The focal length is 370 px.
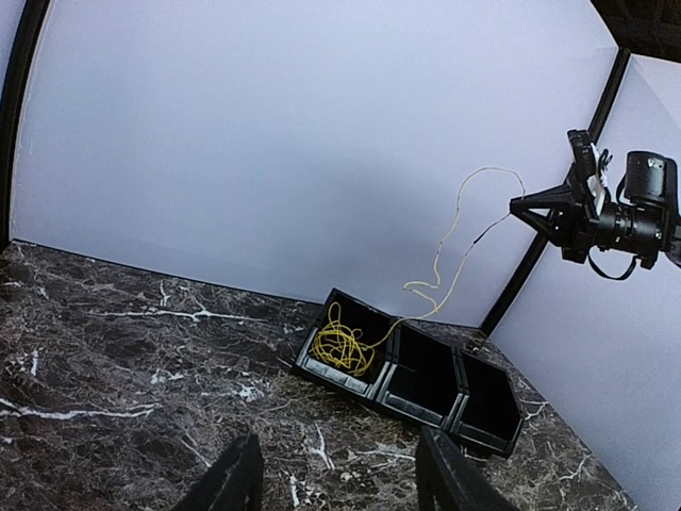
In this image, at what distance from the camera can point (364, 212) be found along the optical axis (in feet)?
2.276

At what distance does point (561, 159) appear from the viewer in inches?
32.02

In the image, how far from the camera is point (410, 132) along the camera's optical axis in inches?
25.29

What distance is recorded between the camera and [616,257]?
705 millimetres

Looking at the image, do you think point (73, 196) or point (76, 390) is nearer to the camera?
point (76, 390)

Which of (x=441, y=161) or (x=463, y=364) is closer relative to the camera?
(x=463, y=364)

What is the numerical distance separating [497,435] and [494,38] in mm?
734

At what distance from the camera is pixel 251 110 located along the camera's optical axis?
0.533 meters

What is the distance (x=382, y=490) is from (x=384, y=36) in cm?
67.0

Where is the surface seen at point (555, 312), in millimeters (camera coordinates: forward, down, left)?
(834, 147, -594)

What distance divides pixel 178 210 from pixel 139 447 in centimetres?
38.8

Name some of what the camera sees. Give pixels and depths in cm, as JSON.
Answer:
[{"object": "tray", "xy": [484, 399], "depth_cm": 59.5}]

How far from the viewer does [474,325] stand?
0.999 metres

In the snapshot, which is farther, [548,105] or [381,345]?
[548,105]

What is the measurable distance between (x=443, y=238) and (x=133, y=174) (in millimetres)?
639

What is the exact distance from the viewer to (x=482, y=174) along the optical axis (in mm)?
746

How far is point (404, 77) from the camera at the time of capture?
586mm

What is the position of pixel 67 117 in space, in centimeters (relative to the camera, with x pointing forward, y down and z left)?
(43.1, -21.4, 40.6)
